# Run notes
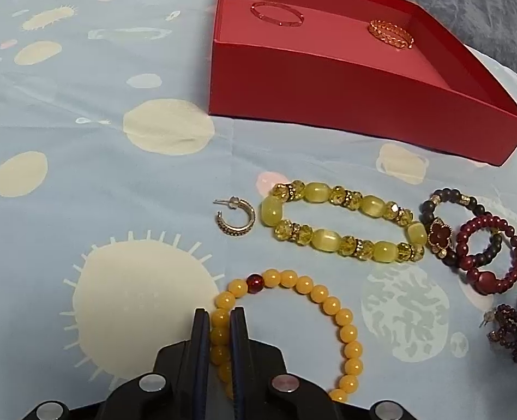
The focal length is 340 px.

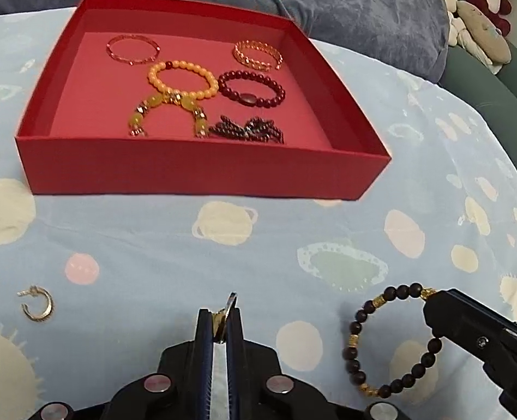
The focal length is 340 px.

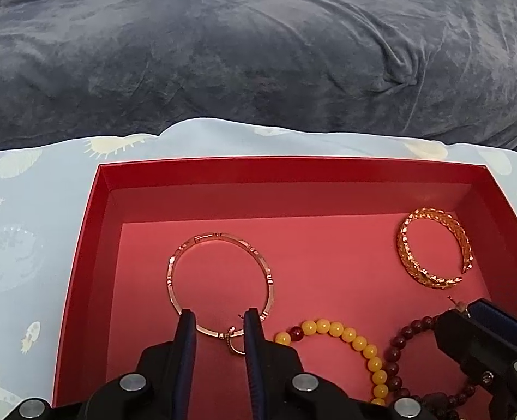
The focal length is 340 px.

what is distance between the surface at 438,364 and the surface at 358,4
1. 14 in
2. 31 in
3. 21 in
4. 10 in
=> 2. 31 in
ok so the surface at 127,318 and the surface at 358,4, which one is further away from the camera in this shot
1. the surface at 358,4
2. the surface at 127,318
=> 1. the surface at 358,4
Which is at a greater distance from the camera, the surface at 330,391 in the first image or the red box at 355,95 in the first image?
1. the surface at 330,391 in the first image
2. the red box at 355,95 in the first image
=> 2. the red box at 355,95 in the first image
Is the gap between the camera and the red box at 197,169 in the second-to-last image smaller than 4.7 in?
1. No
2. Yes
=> 1. No
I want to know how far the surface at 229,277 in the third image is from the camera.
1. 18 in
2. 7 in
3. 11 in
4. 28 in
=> 2. 7 in
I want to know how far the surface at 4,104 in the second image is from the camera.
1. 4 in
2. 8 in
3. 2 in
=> 2. 8 in
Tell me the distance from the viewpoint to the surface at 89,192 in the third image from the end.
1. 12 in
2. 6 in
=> 2. 6 in
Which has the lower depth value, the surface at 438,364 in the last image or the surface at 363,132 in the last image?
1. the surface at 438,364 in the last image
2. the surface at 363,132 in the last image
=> 1. the surface at 438,364 in the last image
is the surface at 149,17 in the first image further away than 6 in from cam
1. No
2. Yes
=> 2. Yes
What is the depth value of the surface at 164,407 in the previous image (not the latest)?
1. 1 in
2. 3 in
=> 2. 3 in
